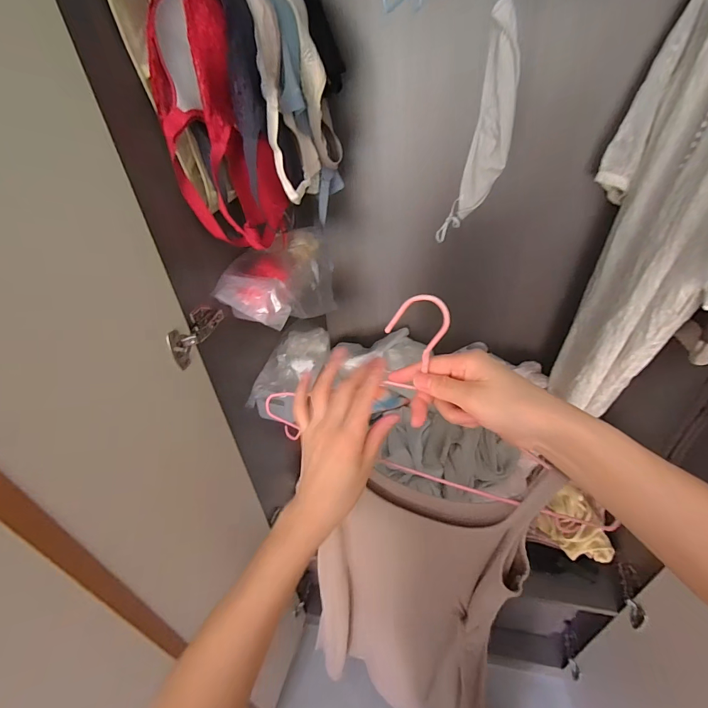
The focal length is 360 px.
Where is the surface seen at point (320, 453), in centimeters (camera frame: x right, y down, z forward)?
(-3.1, 9.3, 34.6)

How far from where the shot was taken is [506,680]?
1094 mm

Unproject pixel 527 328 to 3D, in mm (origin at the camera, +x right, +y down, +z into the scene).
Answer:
(515, -79, 1034)

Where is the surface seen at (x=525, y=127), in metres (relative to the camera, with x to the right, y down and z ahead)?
(0.411, -0.542, 0.811)

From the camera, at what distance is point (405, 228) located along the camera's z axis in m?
1.012

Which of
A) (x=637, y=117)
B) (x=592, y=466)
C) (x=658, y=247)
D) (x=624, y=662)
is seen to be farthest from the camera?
(x=624, y=662)

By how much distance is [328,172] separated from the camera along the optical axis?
734mm

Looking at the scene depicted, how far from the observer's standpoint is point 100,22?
13.79 inches

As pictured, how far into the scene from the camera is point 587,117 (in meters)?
0.742

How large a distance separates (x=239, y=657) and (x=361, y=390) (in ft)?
0.794

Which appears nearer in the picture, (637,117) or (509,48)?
(509,48)

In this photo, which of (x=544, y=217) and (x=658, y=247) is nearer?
(x=658, y=247)

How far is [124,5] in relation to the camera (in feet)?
1.192

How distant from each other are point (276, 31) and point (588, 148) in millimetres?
704

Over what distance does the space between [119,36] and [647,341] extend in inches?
34.59

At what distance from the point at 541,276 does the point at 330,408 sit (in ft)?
2.780

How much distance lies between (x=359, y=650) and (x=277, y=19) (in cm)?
145.1

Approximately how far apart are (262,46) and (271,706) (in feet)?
4.977

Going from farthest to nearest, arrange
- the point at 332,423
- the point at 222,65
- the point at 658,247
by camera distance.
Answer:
the point at 658,247 → the point at 222,65 → the point at 332,423

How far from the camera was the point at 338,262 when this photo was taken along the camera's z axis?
3.536 feet

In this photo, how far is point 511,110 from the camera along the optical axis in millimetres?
415

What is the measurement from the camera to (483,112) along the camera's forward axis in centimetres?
43.3

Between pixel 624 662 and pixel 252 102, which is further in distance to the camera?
pixel 624 662
